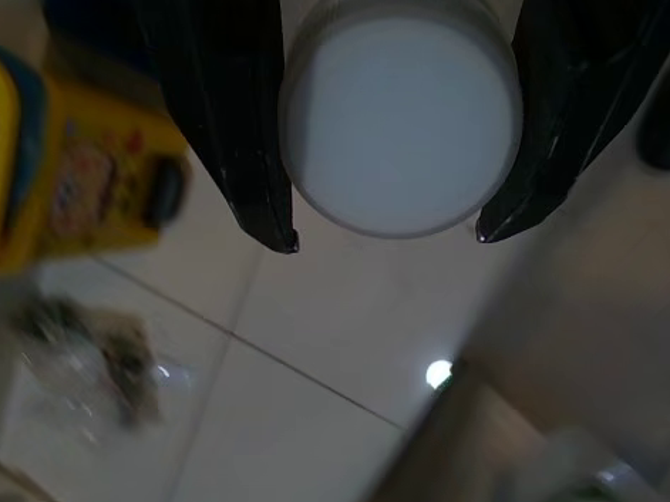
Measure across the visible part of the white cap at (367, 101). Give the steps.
Physical size ≈ 3.3 cm
Endpoints: (280, 101), (521, 101)
Apparent size = 521 - 280 = 241 px
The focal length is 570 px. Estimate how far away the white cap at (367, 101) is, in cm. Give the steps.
Depth = focal length * physical size / apparent size = 570 * 3.3 / 241 = 7.8 cm
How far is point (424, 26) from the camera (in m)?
0.07
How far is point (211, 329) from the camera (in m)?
0.84
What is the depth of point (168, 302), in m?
0.85
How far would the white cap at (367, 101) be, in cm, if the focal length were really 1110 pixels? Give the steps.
Depth = focal length * physical size / apparent size = 1110 * 3.3 / 241 = 15.2 cm
